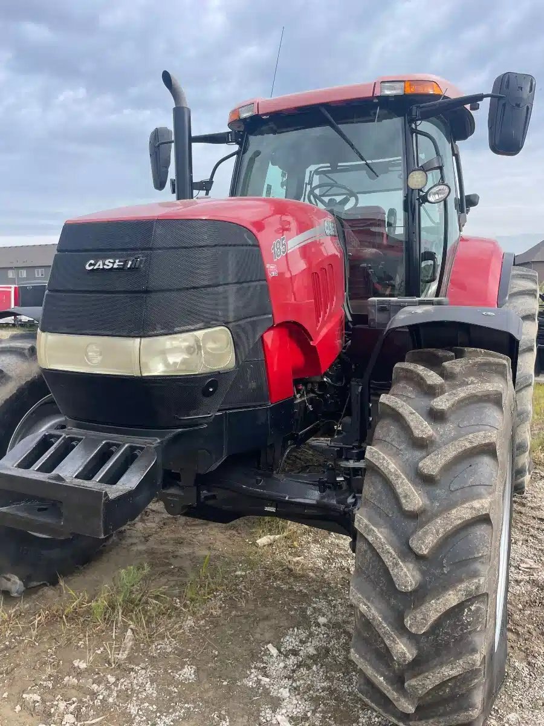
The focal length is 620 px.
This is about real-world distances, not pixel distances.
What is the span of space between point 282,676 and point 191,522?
1629 millimetres

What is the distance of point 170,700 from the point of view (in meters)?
2.22

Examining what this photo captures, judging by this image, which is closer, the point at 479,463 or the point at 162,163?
the point at 479,463

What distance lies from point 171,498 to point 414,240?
1.87 metres

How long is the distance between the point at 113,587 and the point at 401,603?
1.71 m

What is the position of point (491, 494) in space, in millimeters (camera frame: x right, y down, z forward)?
(646, 386, 1823)

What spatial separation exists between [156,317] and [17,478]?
752 mm

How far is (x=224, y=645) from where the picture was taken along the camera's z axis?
2549 millimetres

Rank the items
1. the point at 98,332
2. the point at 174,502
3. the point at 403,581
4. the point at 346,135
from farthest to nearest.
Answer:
the point at 346,135, the point at 174,502, the point at 98,332, the point at 403,581

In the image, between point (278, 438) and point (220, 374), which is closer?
point (220, 374)

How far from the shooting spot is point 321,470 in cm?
337

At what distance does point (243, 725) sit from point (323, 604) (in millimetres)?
823

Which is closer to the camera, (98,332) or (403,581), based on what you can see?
(403,581)

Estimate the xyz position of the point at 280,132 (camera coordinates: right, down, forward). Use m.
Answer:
(0.05, -1.31, 3.53)

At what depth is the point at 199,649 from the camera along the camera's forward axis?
2516 mm

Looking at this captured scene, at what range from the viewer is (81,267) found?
7.41ft

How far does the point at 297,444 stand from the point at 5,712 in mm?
1616

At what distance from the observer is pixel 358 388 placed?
9.97 ft

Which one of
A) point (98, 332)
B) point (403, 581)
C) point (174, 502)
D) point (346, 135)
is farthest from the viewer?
point (346, 135)

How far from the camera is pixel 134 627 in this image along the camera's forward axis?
8.66 feet

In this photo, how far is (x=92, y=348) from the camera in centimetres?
219

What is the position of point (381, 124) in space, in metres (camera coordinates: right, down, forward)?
(0.58, -1.27, 3.30)

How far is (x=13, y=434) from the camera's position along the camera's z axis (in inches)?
116
